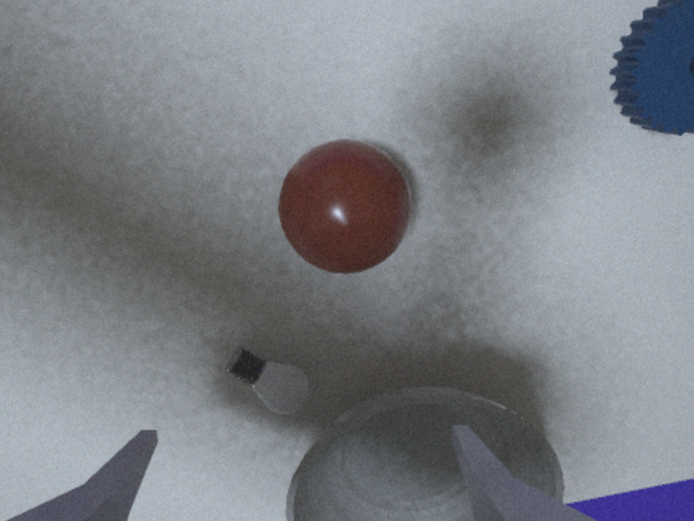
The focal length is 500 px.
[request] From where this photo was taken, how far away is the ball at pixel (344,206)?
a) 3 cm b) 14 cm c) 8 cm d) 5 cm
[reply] b) 14 cm
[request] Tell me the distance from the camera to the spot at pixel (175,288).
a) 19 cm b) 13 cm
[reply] a) 19 cm
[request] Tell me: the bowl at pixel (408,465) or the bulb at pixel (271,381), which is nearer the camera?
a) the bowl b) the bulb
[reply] b) the bulb
